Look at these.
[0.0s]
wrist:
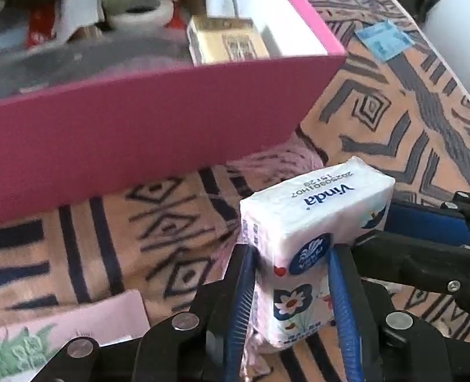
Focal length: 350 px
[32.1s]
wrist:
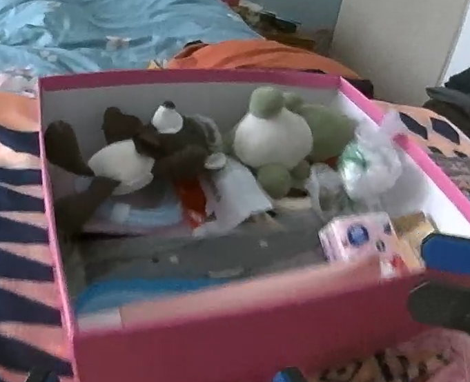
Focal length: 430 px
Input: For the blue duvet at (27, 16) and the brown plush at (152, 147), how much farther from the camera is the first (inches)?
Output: 28.3 inches
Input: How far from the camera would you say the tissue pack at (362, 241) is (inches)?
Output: 10.9 inches
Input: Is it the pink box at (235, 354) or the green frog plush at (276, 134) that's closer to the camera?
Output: The pink box
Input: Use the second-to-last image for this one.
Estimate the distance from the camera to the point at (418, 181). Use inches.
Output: 12.5 inches
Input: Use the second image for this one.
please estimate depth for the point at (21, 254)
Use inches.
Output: 11.6 inches
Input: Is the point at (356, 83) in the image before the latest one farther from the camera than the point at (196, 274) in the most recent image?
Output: Yes
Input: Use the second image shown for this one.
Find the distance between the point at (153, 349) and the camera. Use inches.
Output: 6.7 inches
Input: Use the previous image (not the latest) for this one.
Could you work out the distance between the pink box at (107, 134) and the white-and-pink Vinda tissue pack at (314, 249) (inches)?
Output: 4.6 inches
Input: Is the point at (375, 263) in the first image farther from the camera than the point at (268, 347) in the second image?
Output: No
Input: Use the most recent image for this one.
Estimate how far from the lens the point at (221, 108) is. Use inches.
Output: 15.1 inches
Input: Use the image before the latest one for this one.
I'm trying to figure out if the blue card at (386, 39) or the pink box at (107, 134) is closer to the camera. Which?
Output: The pink box
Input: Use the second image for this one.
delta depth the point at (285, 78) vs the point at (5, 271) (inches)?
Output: 4.8 inches
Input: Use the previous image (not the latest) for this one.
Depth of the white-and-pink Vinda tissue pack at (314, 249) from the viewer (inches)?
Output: 4.4 inches
